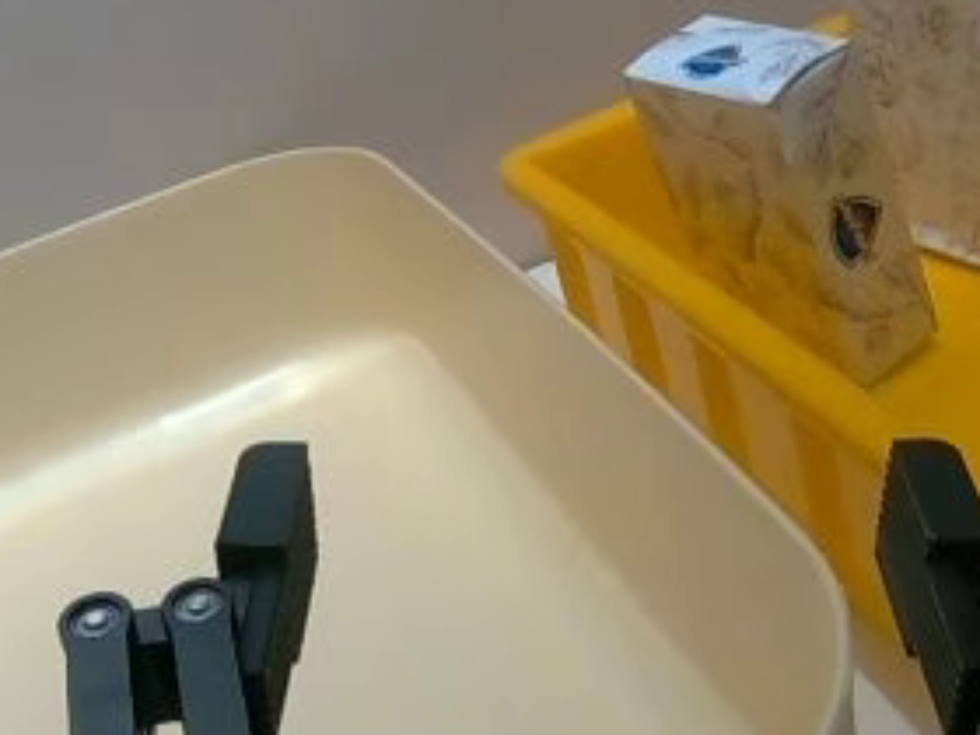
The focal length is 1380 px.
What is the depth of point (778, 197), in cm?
36.1
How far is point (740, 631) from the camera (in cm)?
27.2
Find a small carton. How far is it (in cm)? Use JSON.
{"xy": [754, 113], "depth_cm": 35.0}
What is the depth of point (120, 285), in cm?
46.5
